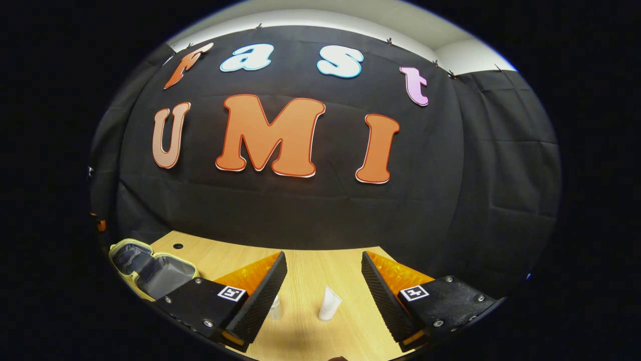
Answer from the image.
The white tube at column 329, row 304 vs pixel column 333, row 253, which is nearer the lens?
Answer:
The white tube at column 329, row 304
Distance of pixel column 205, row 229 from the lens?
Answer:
54.9 cm
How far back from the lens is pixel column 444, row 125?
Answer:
61.3 cm
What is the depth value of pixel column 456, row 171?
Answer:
67.7 cm
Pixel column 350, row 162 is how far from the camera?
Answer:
56.8 cm
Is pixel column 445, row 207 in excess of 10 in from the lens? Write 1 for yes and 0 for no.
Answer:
1
